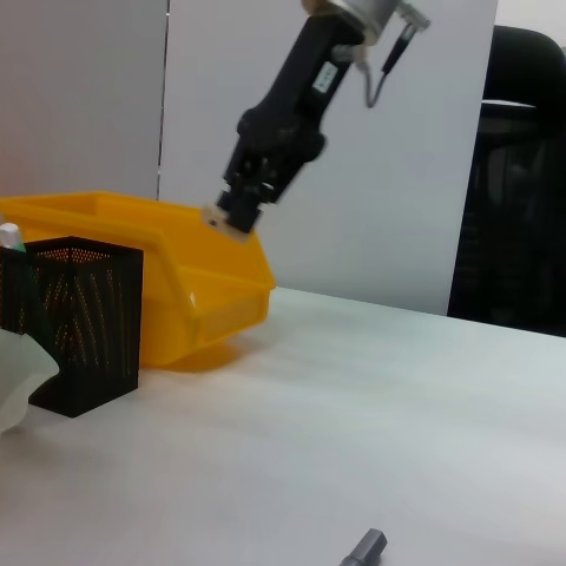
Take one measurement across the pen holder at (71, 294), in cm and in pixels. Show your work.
Real span: about 9.5 cm
Edges: (1, 327), (139, 327)
Span in pixels = 139 - 1 = 138 px
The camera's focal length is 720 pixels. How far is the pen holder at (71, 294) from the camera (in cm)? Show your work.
Depth = focal length * real span / span in pixels = 720 * 9.5 / 138 = 49.6 cm
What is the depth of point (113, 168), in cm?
86.0
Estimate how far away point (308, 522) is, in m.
0.394
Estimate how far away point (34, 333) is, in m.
0.497
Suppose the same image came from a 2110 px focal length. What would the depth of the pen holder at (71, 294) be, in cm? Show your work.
Depth = focal length * real span / span in pixels = 2110 * 9.5 / 138 = 145.3 cm
